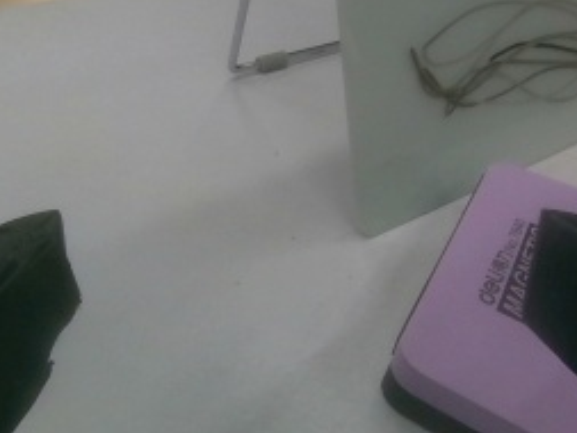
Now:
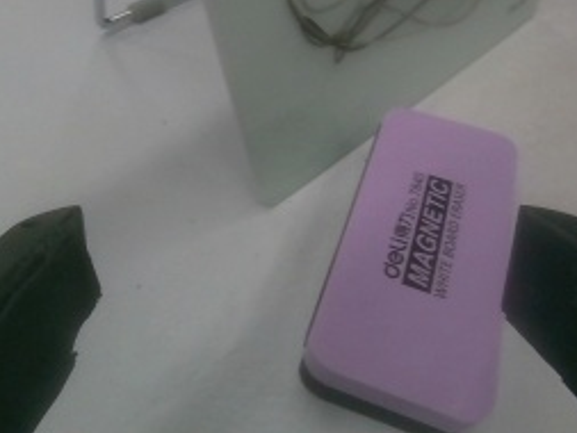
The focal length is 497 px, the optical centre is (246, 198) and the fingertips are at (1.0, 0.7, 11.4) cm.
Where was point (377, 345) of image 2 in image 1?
[468, 359]
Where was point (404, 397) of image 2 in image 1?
[493, 411]
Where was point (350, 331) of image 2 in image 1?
[441, 342]
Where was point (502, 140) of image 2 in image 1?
out of view
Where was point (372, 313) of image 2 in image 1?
[465, 330]
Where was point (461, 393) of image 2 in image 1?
[555, 417]
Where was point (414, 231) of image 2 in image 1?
[512, 268]
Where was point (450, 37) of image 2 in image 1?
[558, 113]
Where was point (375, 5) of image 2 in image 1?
[488, 70]
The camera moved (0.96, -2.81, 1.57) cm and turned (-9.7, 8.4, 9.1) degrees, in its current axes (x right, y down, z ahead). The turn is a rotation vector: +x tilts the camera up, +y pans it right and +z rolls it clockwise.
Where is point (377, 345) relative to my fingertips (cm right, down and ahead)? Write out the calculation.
Match in image 1: (468, 359)
Lens distortion: small
Corrected for the turn = (468, 359) rotated by (9.7, -8.4, -9.1) degrees = (394, 236)
Parallax in y = 236 - 345 = -109 px
Pixels from centre = 236 - 198 = 38 px
Depth = (focal length * move down - pixels from centre * move ahead) / parallax = (497 * (-2.81) - 38 * 1.57) / (-109) = (-1396.57 - 59.66) / (-109) = -1456.23 / (-109) = 13.4 cm
Right of the camera = (x - centre x) * depth / focal length = (377 - 246) * 13.4 / 497 = 3.5 cm
Down from the camera = (y - centre y) * depth / focal length = (345 - 198) * 13.4 / 497 = 4.0 cm
From the fingertips = (right, down, depth) - fingertips = (3.5, 4.0, 13.4) - (1.0, 0.7, 11.4) = (2.5, 3.3, 2.0) cm
If I closed now, would that point be between the fingertips? no
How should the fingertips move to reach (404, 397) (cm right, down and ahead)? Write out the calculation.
Match in image 1: (493, 411)
Lens distortion: small
Corrected for the turn = (493, 411) rotated by (9.7, -8.4, -9.1) degrees = (419, 277)
Parallax in y = 277 - 397 = -120 px
Pixels from centre = 277 - 198 = 79 px
Depth = (focal length * move down - pixels from centre * move ahead) / parallax = (497 * (-2.81) - 79 * 1.57) / (-120) = (-1396.57 - 124.03) / (-120) = -1520.6 / (-120) = 12.7 cm
Right of the camera = (x - centre x) * depth / focal length = (404 - 246) * 12.7 / 497 = 4.0 cm
Down from the camera = (y - centre y) * depth / focal length = (397 - 198) * 12.7 / 497 = 5.1 cm
From the fingertips = (right, down, depth) - fingertips = (4.0, 5.1, 12.7) - (1.0, 0.7, 11.4) = (3.0, 4.4, 1.3) cm
If I closed now, would that point be between the fingertips? no
